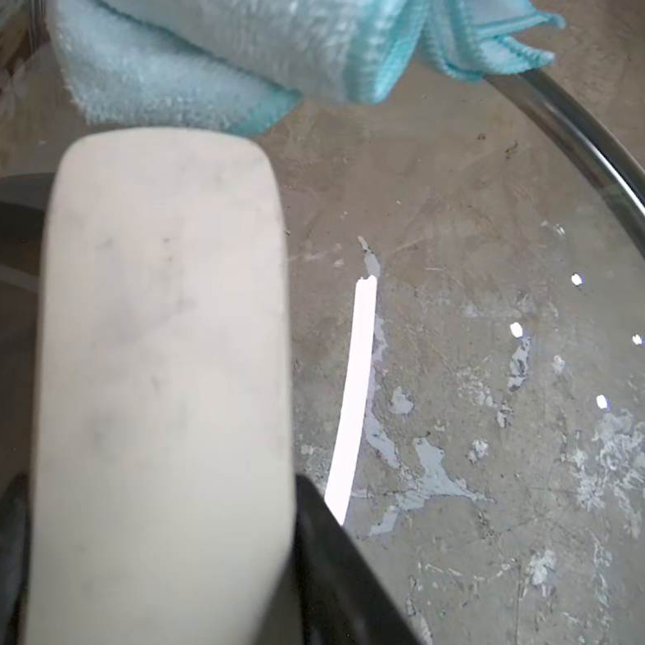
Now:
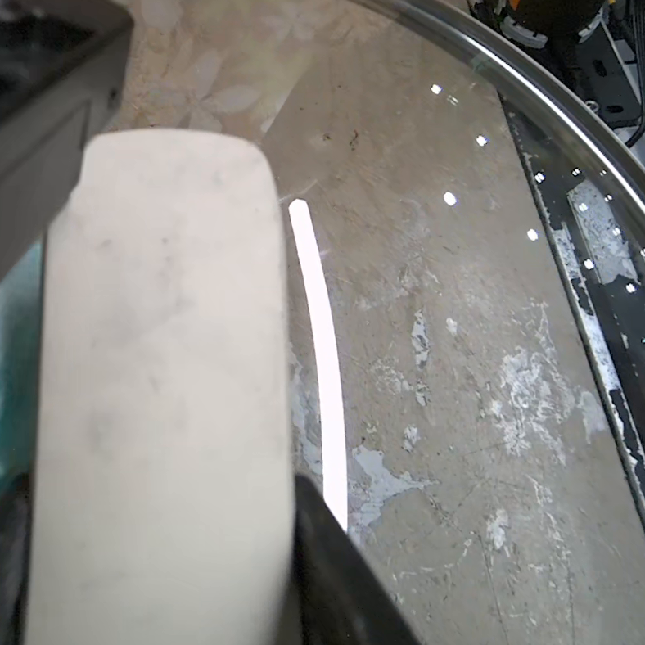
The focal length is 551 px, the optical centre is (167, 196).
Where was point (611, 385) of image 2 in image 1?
out of view
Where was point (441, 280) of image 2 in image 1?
[562, 316]
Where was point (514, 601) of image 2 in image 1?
[536, 637]
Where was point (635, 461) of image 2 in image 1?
out of view
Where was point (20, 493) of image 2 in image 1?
on the gripper
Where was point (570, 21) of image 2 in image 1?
out of view
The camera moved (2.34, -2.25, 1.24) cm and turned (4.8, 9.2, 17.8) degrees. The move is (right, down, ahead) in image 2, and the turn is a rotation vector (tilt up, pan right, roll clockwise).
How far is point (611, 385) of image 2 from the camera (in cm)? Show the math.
In image 1: out of view, so can't triangulate
Depth ~ 32.5 cm
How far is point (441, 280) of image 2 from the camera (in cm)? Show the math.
In image 1: (562, 316)
Lens distortion: small, but non-square pixels can throw off triangulation
Depth ~ 37.2 cm
